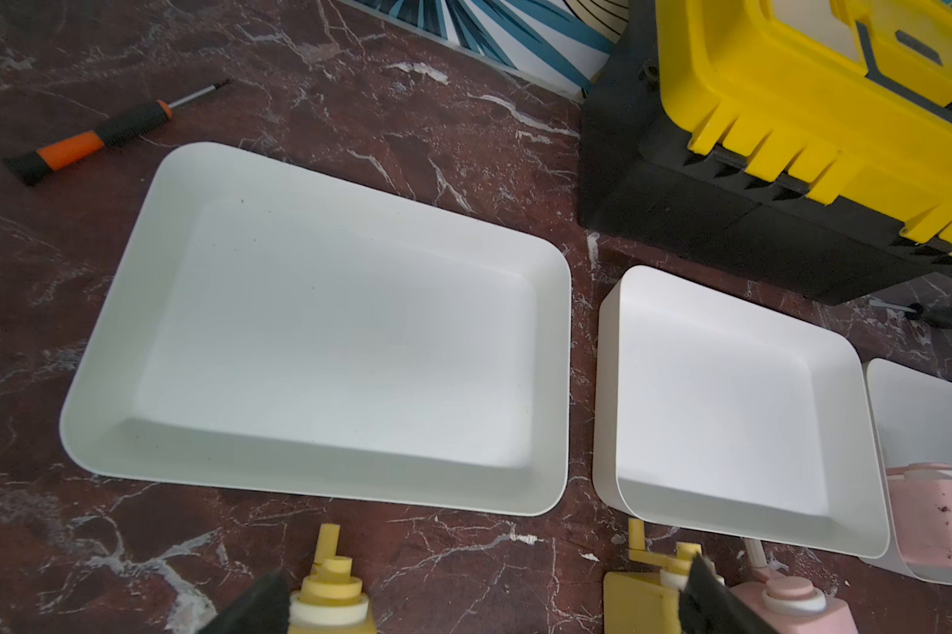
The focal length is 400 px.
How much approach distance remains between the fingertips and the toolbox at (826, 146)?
22.0 centimetres
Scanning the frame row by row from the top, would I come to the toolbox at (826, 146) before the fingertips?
yes
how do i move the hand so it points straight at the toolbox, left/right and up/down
right by 21.6 centimetres, up by 8.6 centimetres
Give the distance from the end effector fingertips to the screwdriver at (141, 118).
34.9 centimetres
